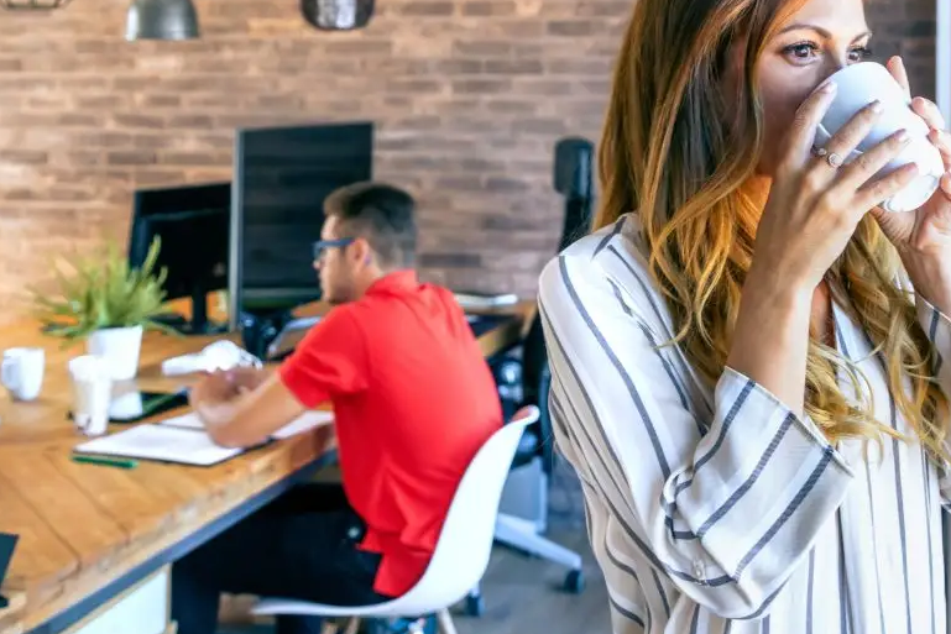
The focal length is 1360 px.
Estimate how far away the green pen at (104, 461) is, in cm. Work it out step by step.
Opposite edges: (70, 456), (137, 465)
Actual size parallel to the image plane ≈ 12.2 cm
Size in the image = √((137 - 70)² + (465 - 456)²) = 68 px
Distance = focal length · actual size / size in the image = 1360 · 12.2 / 68 = 244.0 cm
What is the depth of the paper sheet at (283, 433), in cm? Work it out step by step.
Opposite edges: (161, 424), (333, 420)
Actual size parallel to the image plane ≈ 35.5 cm
Size in the image = √((333 - 161)² + (424 - 420)²) = 172 px
Distance = focal length · actual size / size in the image = 1360 · 35.5 / 172 = 280.7 cm
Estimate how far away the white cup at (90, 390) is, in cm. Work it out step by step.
Opposite edges: (88, 354), (96, 436)
Actual size parallel to the image plane ≈ 16.3 cm
Size in the image = √((96 - 88)² + (436 - 354)²) = 82 px
Distance = focal length · actual size / size in the image = 1360 · 16.3 / 82 = 270.3 cm
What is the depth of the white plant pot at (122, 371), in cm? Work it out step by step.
Opposite edges: (116, 327), (116, 420)
Actual size parallel to the image plane ≈ 22.7 cm
Size in the image = 420 - 327 = 93 px
Distance = focal length · actual size / size in the image = 1360 · 22.7 / 93 = 332.0 cm
